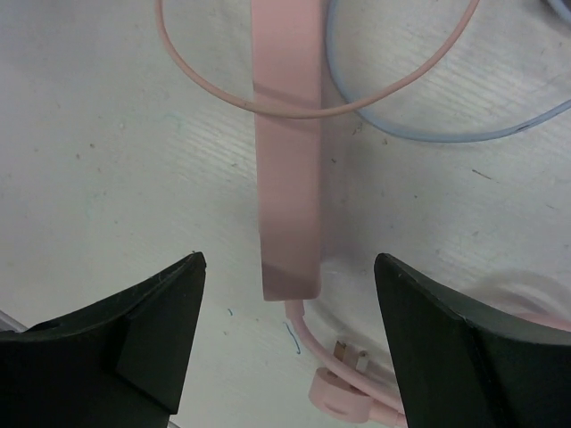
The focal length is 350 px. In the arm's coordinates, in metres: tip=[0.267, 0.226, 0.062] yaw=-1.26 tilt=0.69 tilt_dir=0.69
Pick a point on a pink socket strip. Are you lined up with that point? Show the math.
Pink socket strip: pixel (286, 27)
Where the gripper would land, going straight down: (296, 254)
Gap right in the picture ≈ -0.002 m
Gap up in the picture ≈ 0.092 m
Picture right, in the arm's axes = (cos(yaw), sin(yaw)) = (cos(-1.26), sin(-1.26)) = (0.306, -0.952)
Picture up, in the arm's axes = (-sin(yaw), cos(yaw)) = (0.952, 0.306)
Move = gap right · picture right + gap up · picture up = -0.002 · (0.306, -0.952) + 0.092 · (0.952, 0.306) = (0.087, 0.030) m
Target = tip + move = (0.267, 0.226) + (0.087, 0.030) = (0.354, 0.256) m
Length of the move = √(0.087² + 0.030²) = 0.092 m
Lined up (within 0.02 m)? 0.092 ≥ 0.02, so no
